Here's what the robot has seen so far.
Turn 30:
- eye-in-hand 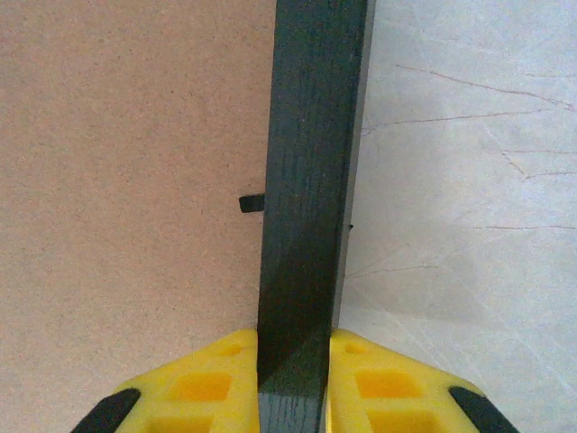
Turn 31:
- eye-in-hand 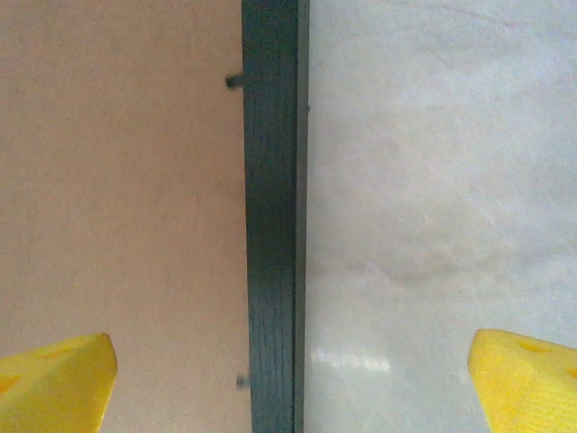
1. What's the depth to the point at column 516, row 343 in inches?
3.1
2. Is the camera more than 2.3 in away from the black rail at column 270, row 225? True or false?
true
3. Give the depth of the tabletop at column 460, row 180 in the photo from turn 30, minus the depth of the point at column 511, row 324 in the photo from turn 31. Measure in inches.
-1.9
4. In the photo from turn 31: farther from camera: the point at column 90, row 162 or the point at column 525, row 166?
point at column 90, row 162
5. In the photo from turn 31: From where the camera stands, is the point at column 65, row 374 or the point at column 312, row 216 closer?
point at column 65, row 374
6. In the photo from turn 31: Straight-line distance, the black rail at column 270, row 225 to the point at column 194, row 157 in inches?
1.9
